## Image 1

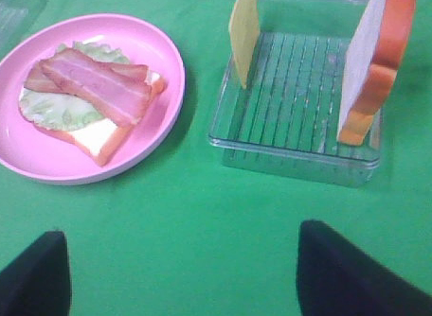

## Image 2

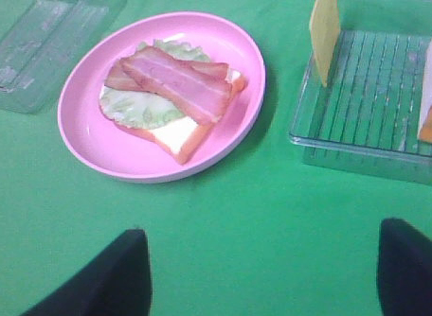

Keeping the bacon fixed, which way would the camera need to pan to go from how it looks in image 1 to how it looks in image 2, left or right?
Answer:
left
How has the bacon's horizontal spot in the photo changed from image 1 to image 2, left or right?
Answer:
right
